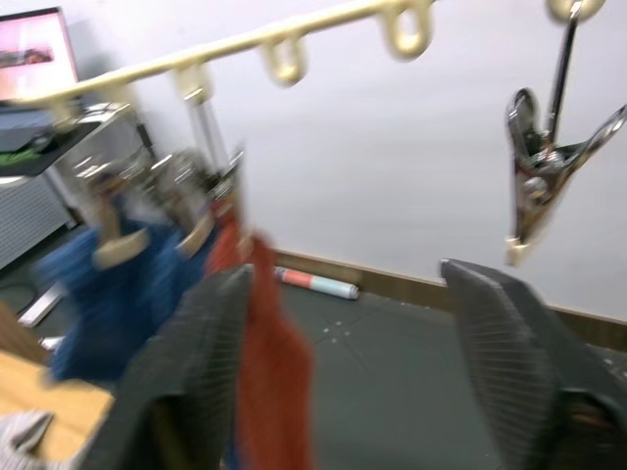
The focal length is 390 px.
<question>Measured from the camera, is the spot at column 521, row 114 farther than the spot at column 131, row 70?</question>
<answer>yes</answer>
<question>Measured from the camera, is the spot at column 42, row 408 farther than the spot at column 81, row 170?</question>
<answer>yes</answer>
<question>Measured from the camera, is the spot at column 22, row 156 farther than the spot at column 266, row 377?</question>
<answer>yes</answer>
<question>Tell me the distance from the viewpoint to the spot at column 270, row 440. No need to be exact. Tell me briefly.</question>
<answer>The estimated depth of the spot at column 270, row 440 from the camera is 23 centimetres.</answer>
